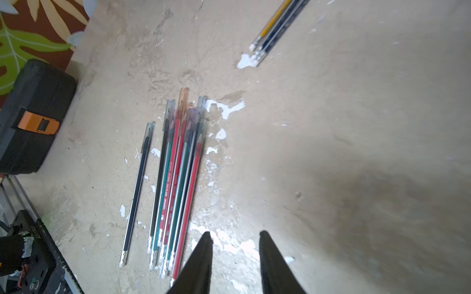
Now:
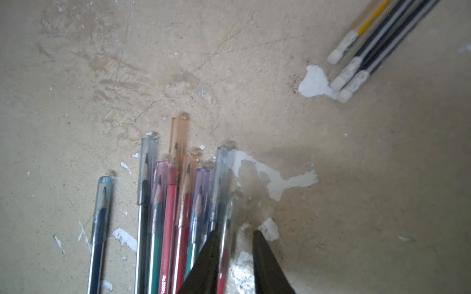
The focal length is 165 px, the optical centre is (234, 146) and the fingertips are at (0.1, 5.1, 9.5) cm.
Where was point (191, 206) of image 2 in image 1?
[185, 126]
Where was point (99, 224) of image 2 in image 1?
[145, 144]
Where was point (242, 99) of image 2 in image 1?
[212, 76]
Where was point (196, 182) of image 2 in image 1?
[188, 115]
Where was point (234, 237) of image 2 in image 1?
[204, 140]
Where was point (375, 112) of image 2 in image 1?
[271, 68]
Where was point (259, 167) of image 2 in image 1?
[218, 105]
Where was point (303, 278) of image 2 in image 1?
[236, 154]
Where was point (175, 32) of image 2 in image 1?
[186, 53]
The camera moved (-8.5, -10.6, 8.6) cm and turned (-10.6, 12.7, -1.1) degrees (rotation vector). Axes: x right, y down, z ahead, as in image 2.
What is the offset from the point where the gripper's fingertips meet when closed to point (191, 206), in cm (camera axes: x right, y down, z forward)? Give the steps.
In image 1: (185, 126)
Lens distortion: small
Corrected for the turn = (185, 126) rotated by (10.6, -12.7, 1.1) degrees = (139, 89)
Parallax in y = 89 - 206 = -117 px
Pixels from centre = 89 - 146 = -57 px
Depth = (focal length × move down - pixels from centre × move ahead) / parallax = (165 × (-10.6) - (-57) × 8.6) / (-117) = (-1749 - (-490.2)) / (-117) = -1258.8 / (-117) = 10.8 cm
Right of the camera ≈ -2.8 cm
Down from the camera ≈ 3.7 cm
Offset = (right, down, depth) - fingertips = (-2.8, 3.7, 10.8) - (0.1, 5.1, 9.5) = (-2.9, -1.4, 1.3) cm
Between the fingers? no
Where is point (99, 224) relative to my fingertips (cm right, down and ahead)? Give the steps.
In image 1: (145, 144)
Lens distortion: small
Corrected for the turn = (145, 144) rotated by (10.6, -12.7, 1.1) degrees = (88, 107)
Parallax in y = 107 - 224 = -117 px
Pixels from centre = 107 - 146 = -39 px
Depth = (focal length × move down - pixels from centre × move ahead) / parallax = (165 × (-10.6) - (-39) × 8.6) / (-117) = (-1749 - (-335.4)) / (-117) = -1413.6 / (-117) = 12.1 cm
Right of the camera ≈ -9.9 cm
Down from the camera ≈ 5.3 cm
Offset = (right, down, depth) - fingertips = (-9.9, 5.3, 12.1) - (0.1, 5.1, 9.5) = (-10.0, 0.2, 2.6) cm
Between the fingers? no
